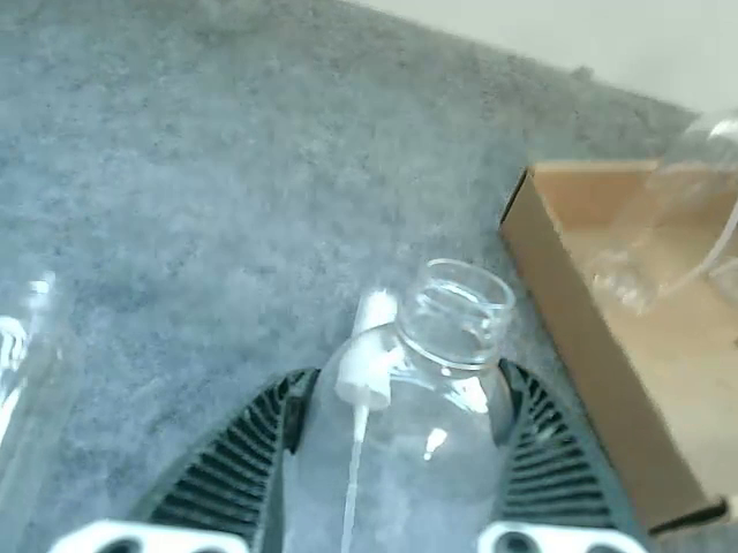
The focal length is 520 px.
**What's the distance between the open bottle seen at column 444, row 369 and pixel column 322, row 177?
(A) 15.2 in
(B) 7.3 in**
(B) 7.3 in

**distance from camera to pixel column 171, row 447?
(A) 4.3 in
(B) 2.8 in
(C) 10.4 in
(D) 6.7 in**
(D) 6.7 in

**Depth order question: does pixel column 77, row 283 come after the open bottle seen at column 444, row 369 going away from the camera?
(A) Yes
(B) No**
(A) Yes

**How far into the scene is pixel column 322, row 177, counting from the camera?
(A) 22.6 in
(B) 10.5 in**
(B) 10.5 in

